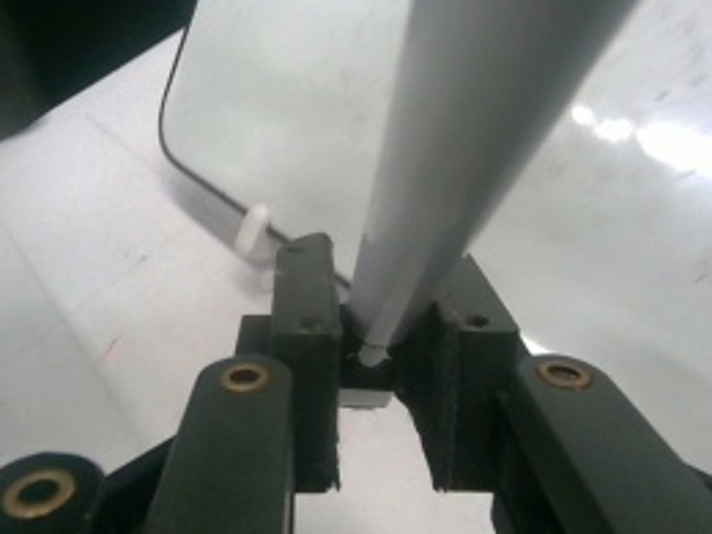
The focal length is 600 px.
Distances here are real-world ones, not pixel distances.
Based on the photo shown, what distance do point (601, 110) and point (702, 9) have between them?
3.1cm

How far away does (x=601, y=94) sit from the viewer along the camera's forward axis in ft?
0.521

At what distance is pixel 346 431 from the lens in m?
0.208

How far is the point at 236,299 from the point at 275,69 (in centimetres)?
10.3

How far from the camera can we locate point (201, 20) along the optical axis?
0.300m

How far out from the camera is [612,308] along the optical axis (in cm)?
15.2

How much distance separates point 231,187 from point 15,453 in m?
0.145

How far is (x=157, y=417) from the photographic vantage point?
233 mm

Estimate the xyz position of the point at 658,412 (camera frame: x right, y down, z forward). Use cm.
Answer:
(6.9, 3.3, 14.3)

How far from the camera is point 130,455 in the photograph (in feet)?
0.736

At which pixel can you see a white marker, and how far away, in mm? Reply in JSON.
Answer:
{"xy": [502, 86], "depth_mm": 40}

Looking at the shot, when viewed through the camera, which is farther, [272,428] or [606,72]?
[606,72]

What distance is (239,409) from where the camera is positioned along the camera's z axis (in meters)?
0.066

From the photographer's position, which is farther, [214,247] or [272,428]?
[214,247]

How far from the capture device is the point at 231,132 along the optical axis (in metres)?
0.271

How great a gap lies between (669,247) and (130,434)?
19.7 cm

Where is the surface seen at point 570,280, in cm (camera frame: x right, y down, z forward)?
(5.6, 0.3, 15.9)

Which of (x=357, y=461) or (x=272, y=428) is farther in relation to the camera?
(x=357, y=461)
